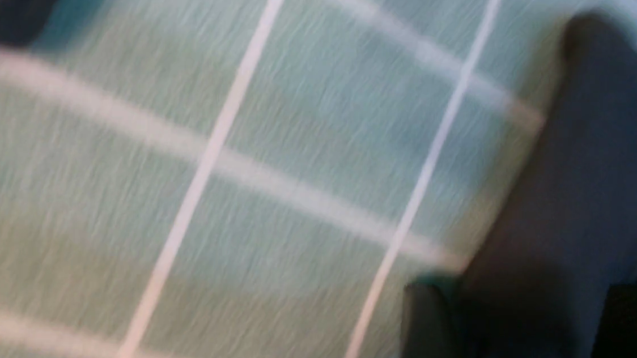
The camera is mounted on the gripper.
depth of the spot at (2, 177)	8.6 centimetres
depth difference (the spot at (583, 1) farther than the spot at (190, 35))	3.5 centimetres
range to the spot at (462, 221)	12.2 centimetres
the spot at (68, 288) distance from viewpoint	9.1 centimetres
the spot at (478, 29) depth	11.9 centimetres
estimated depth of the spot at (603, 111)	13.0 centimetres
